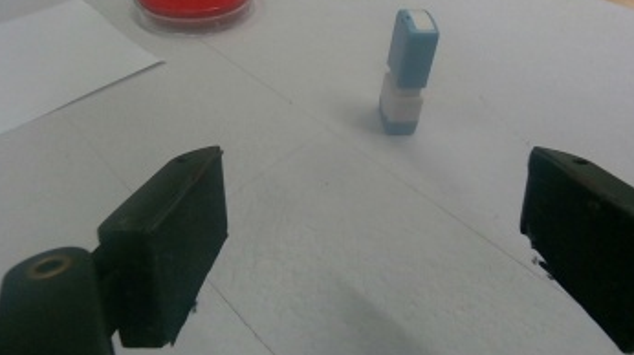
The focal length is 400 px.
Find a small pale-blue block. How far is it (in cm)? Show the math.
Position in the image: (415, 32)
Edges: (405, 89), (420, 10)
Apparent size = √((420 - 405)² + (89 - 10)²) = 80 px
True size ≈ 3.6 cm
Depth = focal length × true size / apparent size = 400 × 3.6 / 80 = 18.0 cm
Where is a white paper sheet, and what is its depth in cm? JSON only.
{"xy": [30, 63], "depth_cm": 23.0}
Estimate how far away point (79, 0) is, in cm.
28.1
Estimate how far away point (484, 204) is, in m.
0.186
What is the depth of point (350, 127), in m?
0.214
